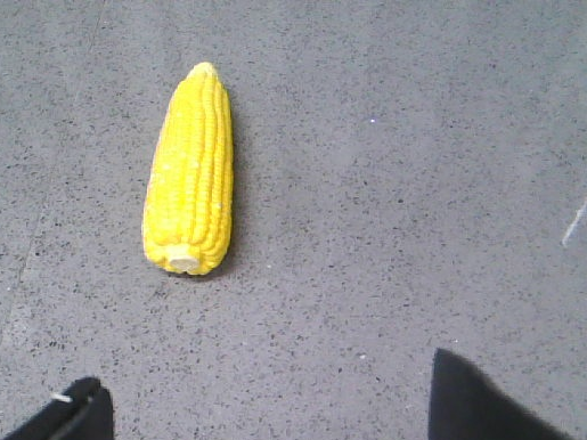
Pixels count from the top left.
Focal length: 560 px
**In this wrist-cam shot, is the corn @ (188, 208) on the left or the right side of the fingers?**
Left.

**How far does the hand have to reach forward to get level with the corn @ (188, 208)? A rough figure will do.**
8 in.

